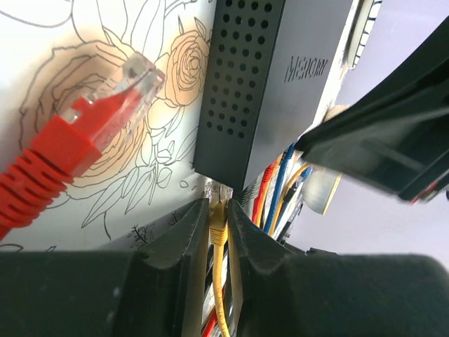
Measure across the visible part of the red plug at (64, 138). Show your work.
Physical size ≈ 1.1 cm
Endpoints: (49, 121), (89, 165)
Size in the image = √((89 - 49)² + (165 - 121)²) = 59 px
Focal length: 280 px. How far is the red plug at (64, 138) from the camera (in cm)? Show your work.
Distance from the camera = focal length · physical size / size in the image = 280 · 1.1 / 59 = 5.2 cm
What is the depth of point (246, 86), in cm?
10.2
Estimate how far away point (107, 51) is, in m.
0.067
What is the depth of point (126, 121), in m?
0.062
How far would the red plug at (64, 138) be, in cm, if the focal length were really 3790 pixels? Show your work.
Distance from the camera = focal length · physical size / size in the image = 3790 · 1.1 / 59 = 70.7 cm
